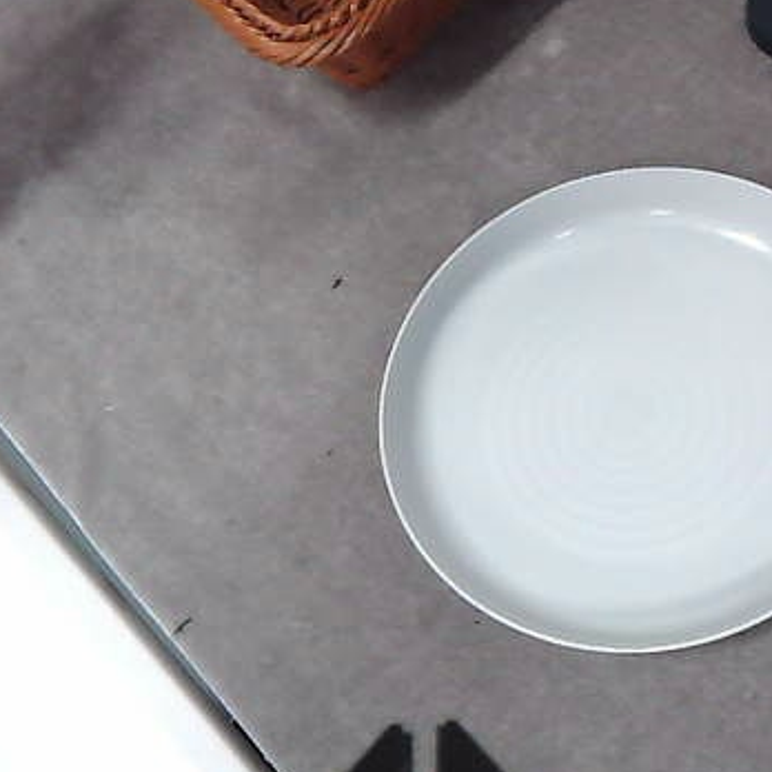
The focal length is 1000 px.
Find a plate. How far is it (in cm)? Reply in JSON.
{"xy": [646, 387], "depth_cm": 37.4}
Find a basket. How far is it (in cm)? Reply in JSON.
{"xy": [353, 32], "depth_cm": 39.1}
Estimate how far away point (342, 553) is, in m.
0.394
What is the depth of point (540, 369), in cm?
38.8
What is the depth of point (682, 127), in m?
0.403
